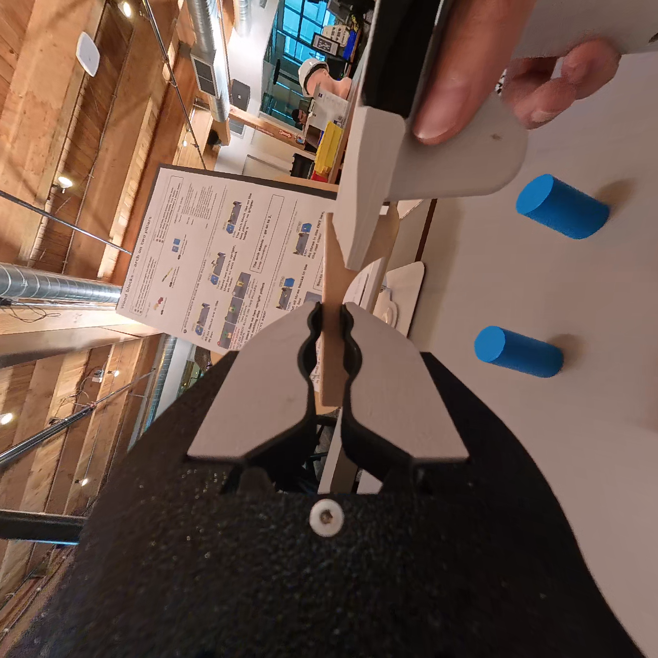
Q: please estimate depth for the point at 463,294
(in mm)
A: 353 millimeters
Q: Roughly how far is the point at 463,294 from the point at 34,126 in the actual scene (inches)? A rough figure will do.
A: 152 inches
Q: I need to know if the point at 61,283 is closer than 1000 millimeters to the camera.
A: no
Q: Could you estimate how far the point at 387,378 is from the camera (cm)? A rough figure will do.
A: 8 centimeters
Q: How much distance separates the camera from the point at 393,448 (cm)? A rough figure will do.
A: 6 centimeters
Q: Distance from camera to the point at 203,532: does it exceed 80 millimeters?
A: no
